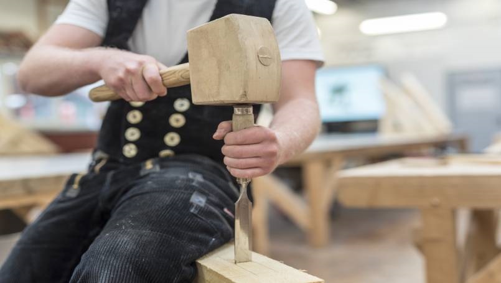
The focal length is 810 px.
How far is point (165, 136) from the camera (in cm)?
165.2
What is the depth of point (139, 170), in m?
1.626
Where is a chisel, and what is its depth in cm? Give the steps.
Location: (243, 201)
Edge pixels: (243, 105), (244, 262)
Size in pixels = sqrt((244 - 243)**2 + (262 - 105)**2) = 157 px
Physical size ~ 28.3 cm
Depth = focal length * physical size / size in pixels = 810 * 28.3 / 157 = 146.0 cm
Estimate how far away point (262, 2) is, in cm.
165.0
